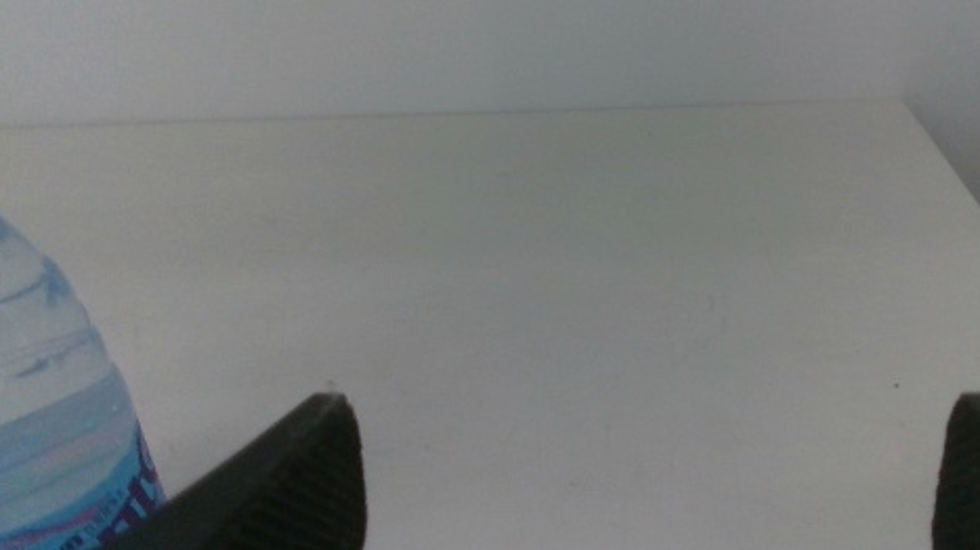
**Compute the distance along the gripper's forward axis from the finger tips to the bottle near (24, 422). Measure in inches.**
Roughly 4.2 in.

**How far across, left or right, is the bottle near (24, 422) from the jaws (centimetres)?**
Roughly 15.2 cm left for the bottle near (24, 422).

